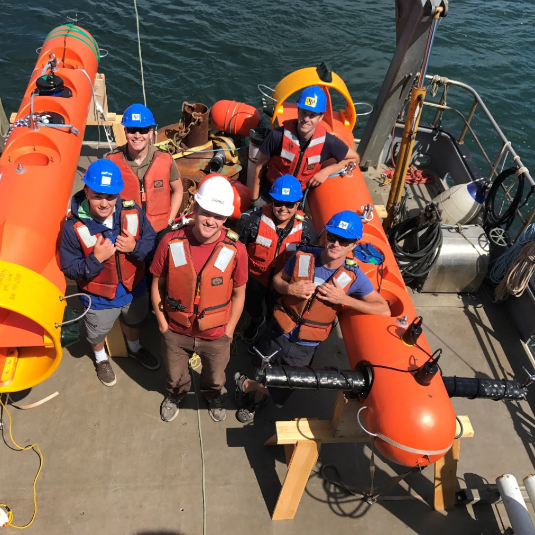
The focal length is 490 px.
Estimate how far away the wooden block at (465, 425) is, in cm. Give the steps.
Endpoints: (464, 415), (464, 438)
True size ≈ 14.3 cm
Size in the image = 438 - 415 = 23 px
Distance from the camera = focal length · true size / size in the image = 490 · 14.3 / 23 = 304.7 cm
